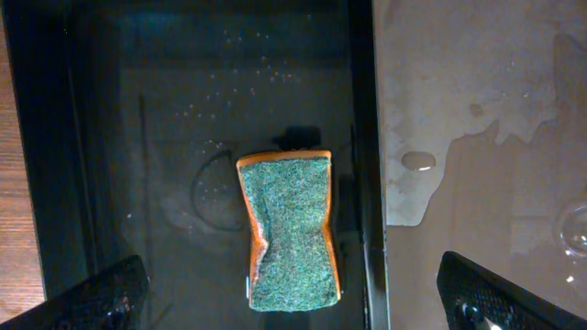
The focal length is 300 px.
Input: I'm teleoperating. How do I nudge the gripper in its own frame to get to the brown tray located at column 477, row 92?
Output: right by 118 mm / up by 31 mm / forward by 120 mm
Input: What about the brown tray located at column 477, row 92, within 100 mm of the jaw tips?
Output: no
